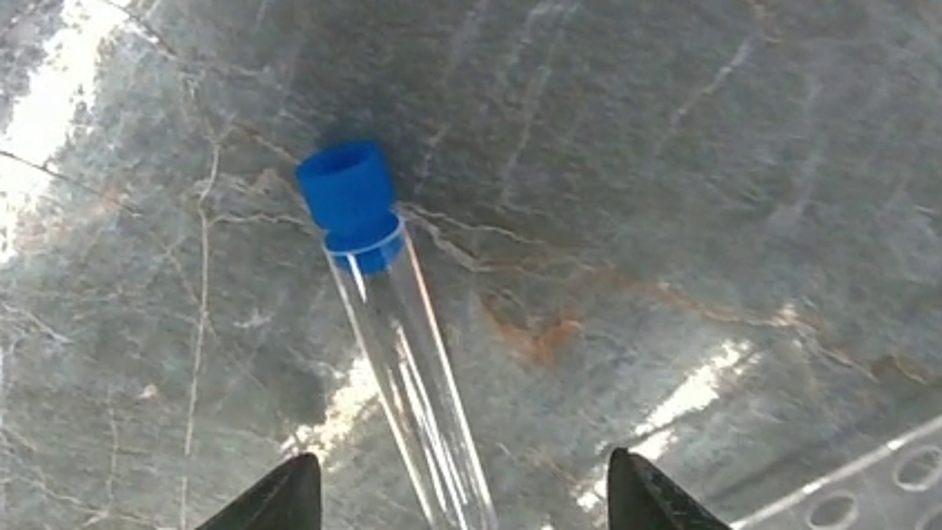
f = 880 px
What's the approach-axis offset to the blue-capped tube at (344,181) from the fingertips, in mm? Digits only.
17
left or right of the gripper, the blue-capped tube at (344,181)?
left
